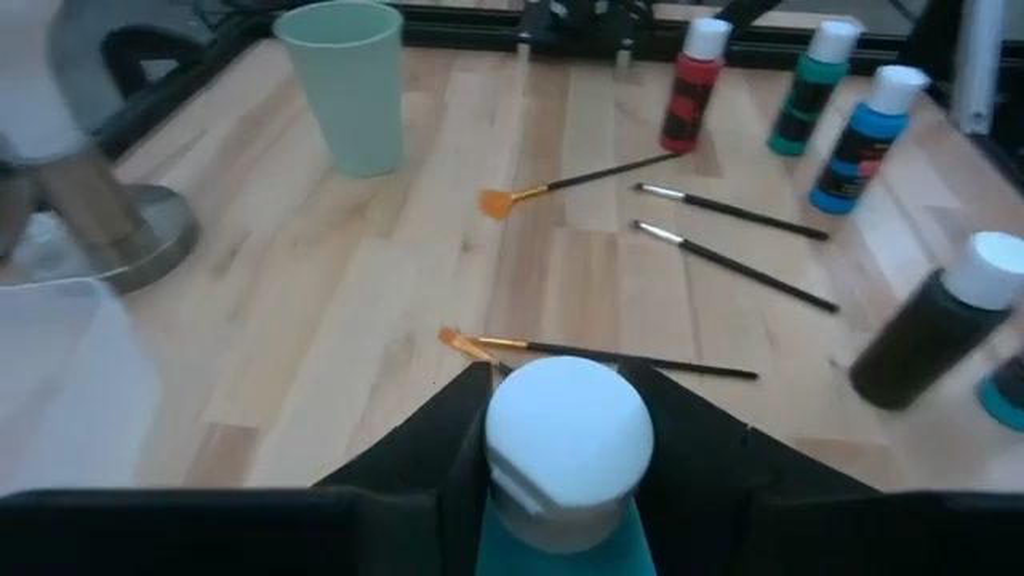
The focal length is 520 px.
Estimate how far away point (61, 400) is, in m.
0.19
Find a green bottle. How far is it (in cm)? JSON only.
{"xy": [823, 66], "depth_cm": 38.7}
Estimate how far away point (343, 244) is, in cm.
35.5
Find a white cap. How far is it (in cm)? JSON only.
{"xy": [983, 279], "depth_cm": 21.1}
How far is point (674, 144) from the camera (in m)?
0.43
